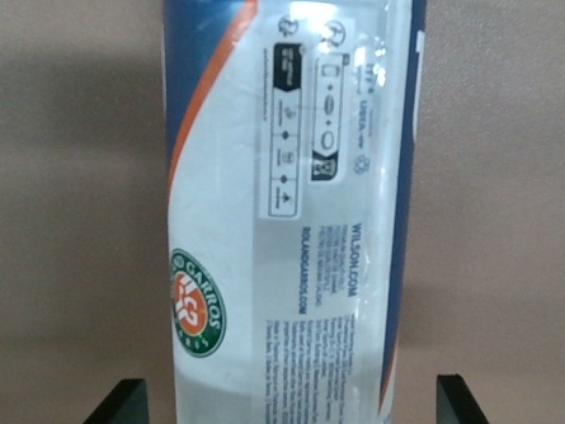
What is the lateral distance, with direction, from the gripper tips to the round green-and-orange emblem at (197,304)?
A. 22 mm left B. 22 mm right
A
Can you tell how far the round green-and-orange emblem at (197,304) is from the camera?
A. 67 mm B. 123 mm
B
